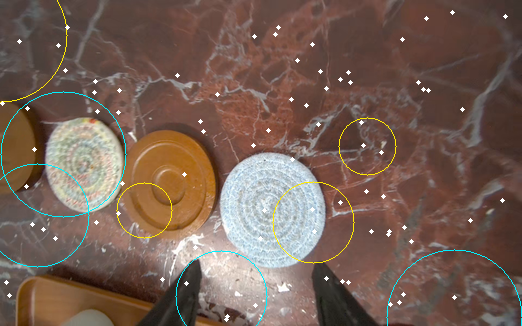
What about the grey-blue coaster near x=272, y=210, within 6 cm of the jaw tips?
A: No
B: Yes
A
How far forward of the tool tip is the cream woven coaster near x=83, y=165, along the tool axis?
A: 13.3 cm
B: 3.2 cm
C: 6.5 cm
A
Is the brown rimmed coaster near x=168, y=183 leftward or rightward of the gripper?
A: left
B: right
A
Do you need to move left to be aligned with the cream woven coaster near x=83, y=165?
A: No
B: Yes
B
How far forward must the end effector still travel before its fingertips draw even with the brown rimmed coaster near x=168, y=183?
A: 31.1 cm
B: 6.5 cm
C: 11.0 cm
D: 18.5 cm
C
